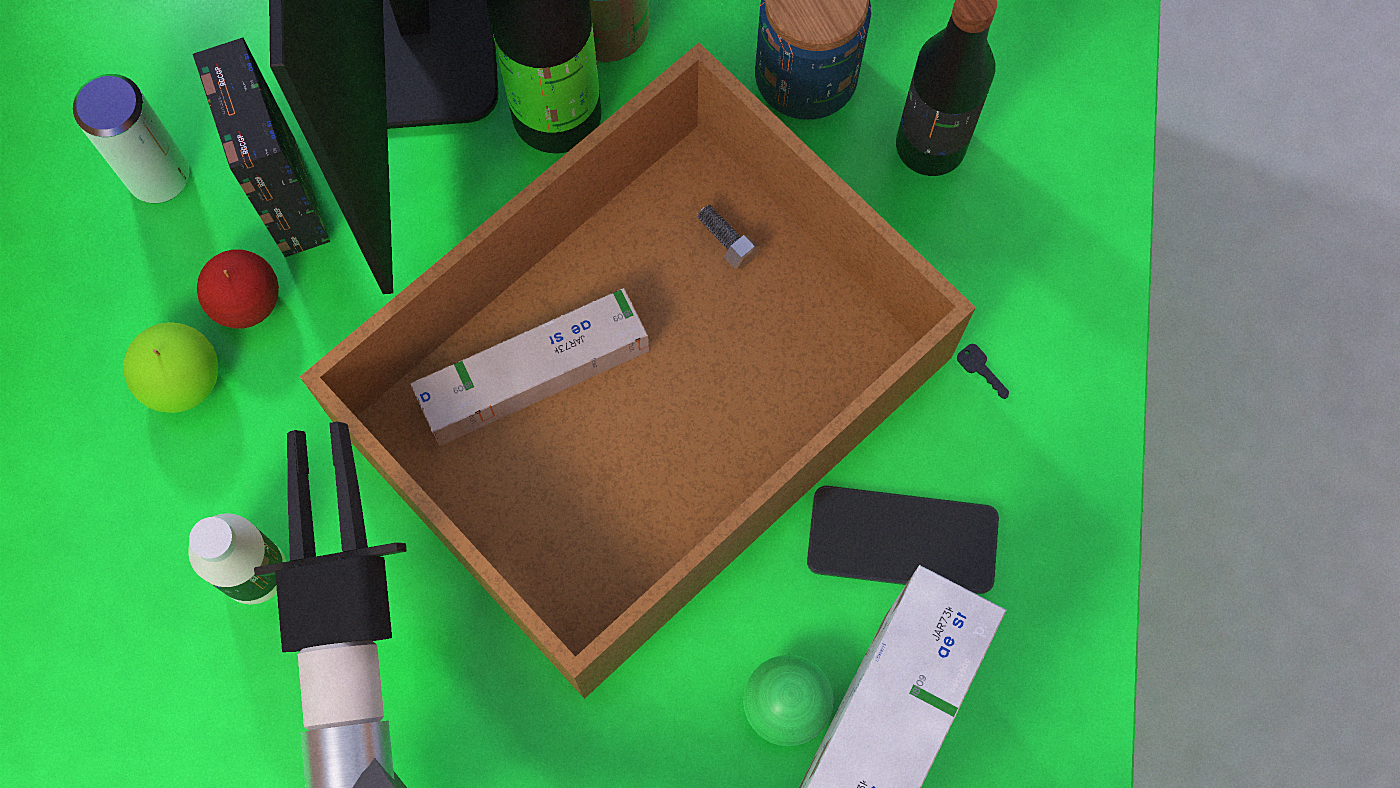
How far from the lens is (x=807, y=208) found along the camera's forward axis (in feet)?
4.424

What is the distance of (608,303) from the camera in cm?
132.7

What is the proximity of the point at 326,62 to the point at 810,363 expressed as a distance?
18.67 inches

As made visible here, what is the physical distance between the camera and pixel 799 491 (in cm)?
129.3

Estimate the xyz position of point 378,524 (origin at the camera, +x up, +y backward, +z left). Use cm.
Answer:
(-10.2, -131.9, 25.2)

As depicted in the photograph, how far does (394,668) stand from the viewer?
4.219ft

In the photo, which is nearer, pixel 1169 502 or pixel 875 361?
pixel 875 361

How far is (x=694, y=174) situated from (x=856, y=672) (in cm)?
43.2

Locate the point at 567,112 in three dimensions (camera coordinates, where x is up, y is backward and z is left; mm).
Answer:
(225, -1346, 106)

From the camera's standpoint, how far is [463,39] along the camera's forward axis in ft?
4.699

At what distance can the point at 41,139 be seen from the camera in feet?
4.636

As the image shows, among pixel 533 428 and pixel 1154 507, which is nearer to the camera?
pixel 533 428

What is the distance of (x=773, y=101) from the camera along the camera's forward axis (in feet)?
4.624

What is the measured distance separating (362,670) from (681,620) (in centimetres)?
28.2

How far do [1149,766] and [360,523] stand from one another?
3.677 feet

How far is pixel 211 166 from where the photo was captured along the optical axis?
1407 mm

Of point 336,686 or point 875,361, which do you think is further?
point 875,361
